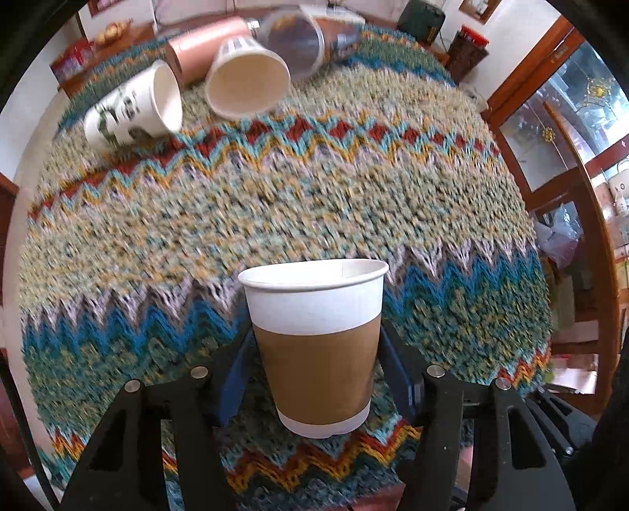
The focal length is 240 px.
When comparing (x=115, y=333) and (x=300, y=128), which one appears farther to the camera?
(x=300, y=128)

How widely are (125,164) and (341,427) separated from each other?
0.27 metres

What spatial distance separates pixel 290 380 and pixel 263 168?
157 mm

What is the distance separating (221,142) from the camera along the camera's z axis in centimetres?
18.0

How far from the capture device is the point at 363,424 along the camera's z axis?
0.494 feet

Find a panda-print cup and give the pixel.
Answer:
[133, 108]

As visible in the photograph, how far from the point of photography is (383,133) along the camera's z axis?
0.21 metres

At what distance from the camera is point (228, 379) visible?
74 millimetres

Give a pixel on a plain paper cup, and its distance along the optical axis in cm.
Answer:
(245,84), 15.6 cm

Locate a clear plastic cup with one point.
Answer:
(302, 41)

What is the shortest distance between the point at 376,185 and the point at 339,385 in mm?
160

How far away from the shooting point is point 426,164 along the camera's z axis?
209mm

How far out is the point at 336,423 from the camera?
95 millimetres

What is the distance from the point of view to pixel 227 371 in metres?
0.08

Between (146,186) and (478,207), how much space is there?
0.32 metres

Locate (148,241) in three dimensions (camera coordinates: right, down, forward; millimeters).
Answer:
(-130, -16, 155)

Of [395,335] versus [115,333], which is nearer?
[395,335]

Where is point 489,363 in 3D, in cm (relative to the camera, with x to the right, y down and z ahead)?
(16.9, 9.7, 17.5)

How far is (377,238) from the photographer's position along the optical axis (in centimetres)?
18.2

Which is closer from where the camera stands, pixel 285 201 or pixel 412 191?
pixel 285 201
